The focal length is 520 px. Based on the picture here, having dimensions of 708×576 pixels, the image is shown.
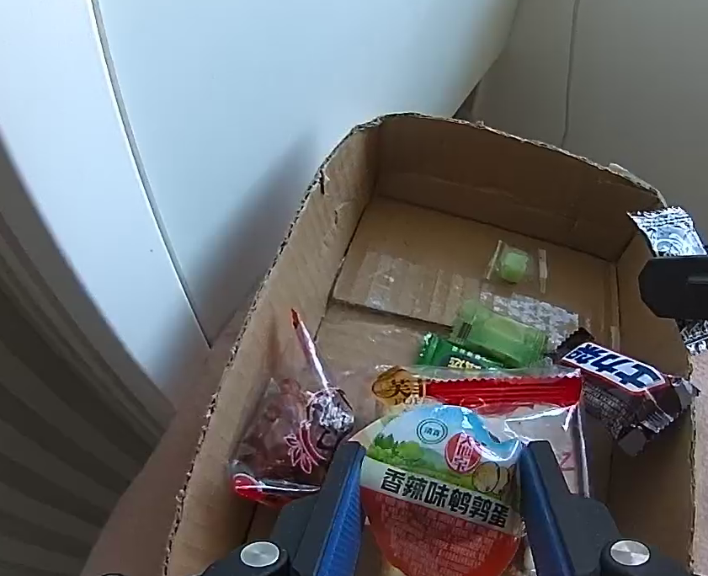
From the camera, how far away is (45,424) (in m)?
0.320

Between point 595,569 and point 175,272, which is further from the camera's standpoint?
point 175,272

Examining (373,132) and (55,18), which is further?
(373,132)

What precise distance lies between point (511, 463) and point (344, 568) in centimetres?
4.2

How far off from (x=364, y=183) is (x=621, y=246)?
0.493ft

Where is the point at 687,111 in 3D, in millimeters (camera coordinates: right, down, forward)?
(432, -248, 558)

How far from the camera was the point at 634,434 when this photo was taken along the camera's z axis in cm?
16.8

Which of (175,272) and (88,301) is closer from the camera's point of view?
(88,301)

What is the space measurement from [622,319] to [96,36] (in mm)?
265

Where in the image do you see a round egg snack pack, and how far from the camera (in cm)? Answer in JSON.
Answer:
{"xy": [443, 505], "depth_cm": 9.6}

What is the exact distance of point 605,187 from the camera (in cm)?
24.6

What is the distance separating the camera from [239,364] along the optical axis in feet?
0.589

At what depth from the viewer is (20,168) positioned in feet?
0.341

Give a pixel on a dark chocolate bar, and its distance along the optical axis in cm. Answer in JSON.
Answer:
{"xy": [624, 387], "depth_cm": 17.8}

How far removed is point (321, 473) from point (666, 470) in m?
0.133

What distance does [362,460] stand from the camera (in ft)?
0.347

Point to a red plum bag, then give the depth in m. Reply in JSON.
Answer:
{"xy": [287, 438], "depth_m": 0.174}

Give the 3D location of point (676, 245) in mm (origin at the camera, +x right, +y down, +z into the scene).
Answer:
(100, -15, 139)

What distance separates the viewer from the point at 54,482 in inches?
13.42

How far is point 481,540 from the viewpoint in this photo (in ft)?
0.302

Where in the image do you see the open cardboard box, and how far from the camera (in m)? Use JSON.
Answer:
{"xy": [287, 278], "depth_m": 0.210}

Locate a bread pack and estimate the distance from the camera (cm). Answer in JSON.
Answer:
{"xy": [497, 396], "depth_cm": 16.9}
